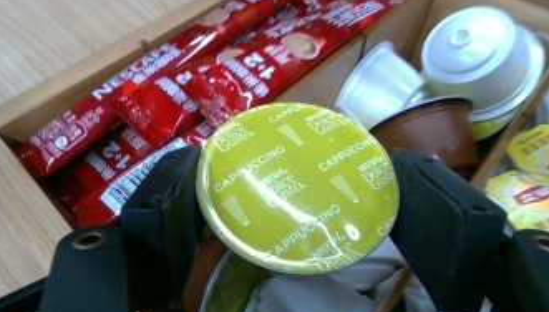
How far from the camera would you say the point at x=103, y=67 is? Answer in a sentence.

The distance from the camera to the point at x=103, y=67 is 14.9 centimeters.

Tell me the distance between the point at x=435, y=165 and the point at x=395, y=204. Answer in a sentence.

The distance from the point at x=435, y=165 to the point at x=395, y=204 is 1.4 centimeters.

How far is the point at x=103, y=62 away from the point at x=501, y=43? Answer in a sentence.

distance from the point at x=103, y=62 to the point at x=501, y=43 is roughly 16.7 centimeters

